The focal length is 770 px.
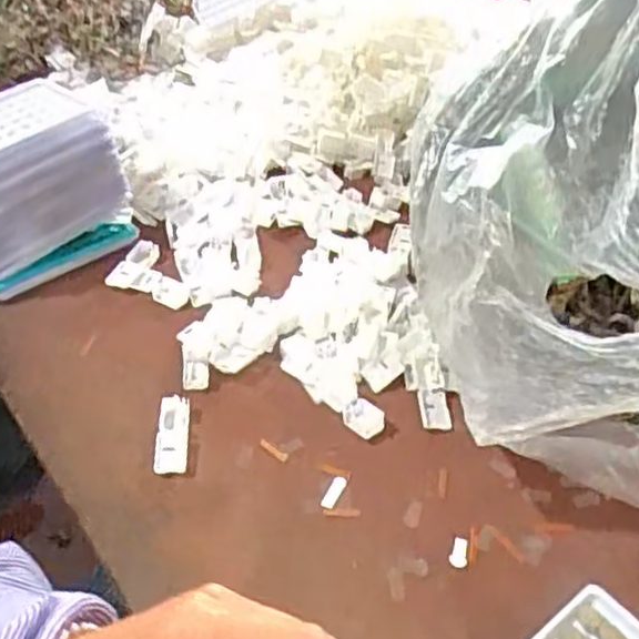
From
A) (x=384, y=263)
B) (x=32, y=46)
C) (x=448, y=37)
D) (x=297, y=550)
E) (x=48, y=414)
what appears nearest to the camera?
(x=297, y=550)

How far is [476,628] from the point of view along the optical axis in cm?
41.3

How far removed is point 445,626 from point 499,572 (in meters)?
0.048

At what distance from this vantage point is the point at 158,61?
0.848 meters

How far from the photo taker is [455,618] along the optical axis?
1.375 feet

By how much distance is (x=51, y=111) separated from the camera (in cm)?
57.5

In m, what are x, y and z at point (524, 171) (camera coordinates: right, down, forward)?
(0.125, -0.091, 0.468)

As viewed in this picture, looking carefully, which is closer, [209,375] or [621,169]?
[621,169]

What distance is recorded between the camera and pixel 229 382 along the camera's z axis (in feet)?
1.769

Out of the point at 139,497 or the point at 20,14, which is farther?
the point at 20,14

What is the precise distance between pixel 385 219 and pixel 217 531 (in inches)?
12.83

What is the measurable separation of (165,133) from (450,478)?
0.451 meters

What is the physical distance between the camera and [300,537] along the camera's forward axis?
457 millimetres

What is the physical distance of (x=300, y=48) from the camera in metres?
0.811

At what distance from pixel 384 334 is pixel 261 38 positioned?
45.9cm

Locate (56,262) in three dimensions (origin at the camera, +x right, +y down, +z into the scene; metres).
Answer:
(-0.214, -0.046, 0.615)

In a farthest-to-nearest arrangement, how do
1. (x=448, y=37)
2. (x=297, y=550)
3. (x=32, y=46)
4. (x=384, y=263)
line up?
(x=32, y=46) → (x=448, y=37) → (x=384, y=263) → (x=297, y=550)

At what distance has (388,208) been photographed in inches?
26.69

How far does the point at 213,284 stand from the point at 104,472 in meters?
0.182

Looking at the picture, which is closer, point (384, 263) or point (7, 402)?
point (7, 402)

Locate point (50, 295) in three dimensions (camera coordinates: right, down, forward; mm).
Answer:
(-212, -19, 597)

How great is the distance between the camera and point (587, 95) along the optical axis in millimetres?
473

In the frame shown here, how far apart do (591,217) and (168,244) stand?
348 millimetres
